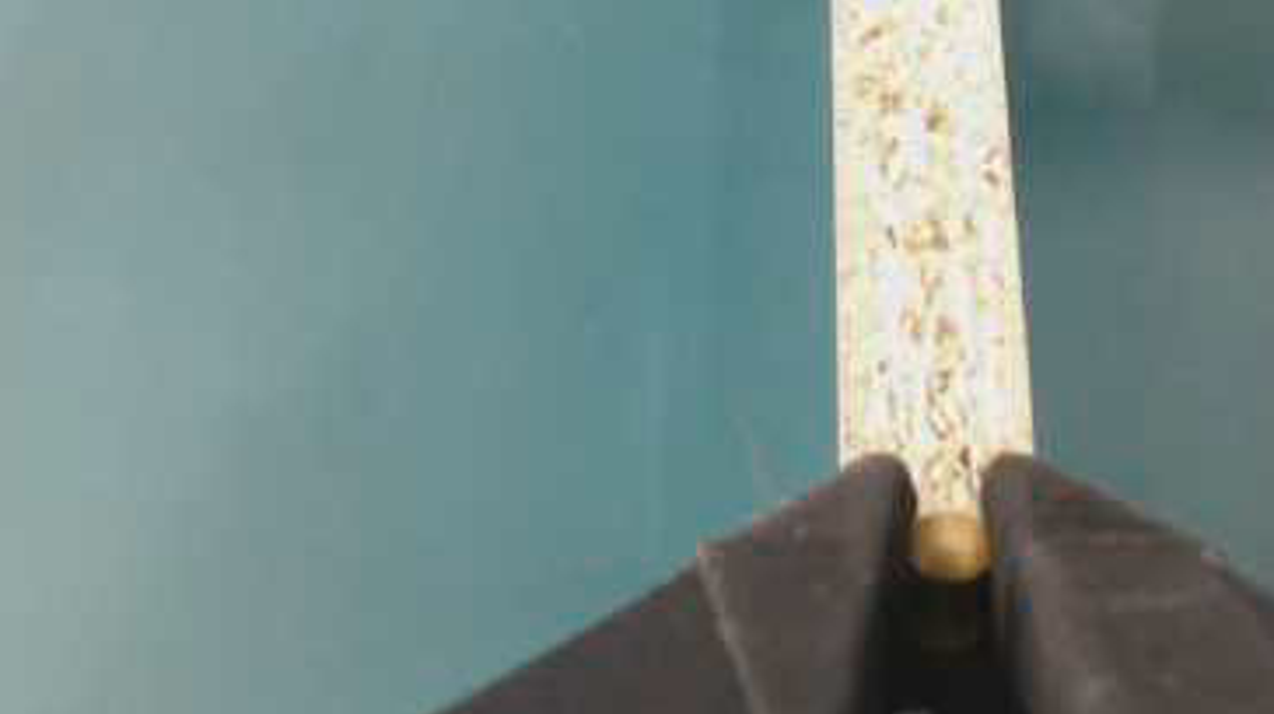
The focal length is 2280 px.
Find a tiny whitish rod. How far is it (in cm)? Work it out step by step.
Position in the image: (901, 145)
Edge pixels: (835, 95), (1006, 92)
Size in the image = √((1006 − 835)² + (95 − 92)²) = 171 px
True size ≈ 1.3 cm
Depth = focal length × true size / size in the image = 2280 × 1.3 / 171 = 17.3 cm
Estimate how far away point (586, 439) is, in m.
0.193
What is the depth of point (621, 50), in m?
0.216
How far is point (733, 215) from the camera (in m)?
0.204
